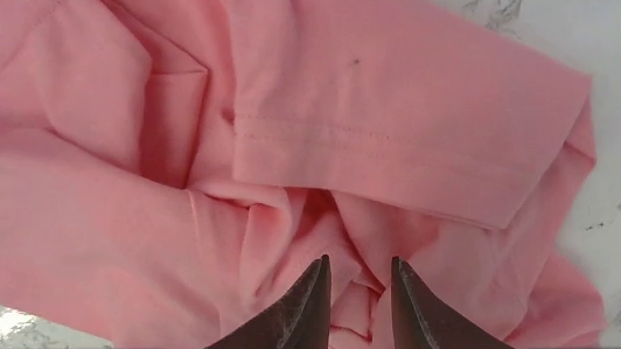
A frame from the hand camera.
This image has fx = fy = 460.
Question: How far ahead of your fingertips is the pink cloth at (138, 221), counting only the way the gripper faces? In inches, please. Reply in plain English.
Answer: For the fingertips to be even with the pink cloth at (138, 221), the arm must advance 1.1 inches.

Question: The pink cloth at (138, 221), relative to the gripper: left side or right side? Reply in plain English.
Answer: Relative to the end effector, the pink cloth at (138, 221) falls on the left.

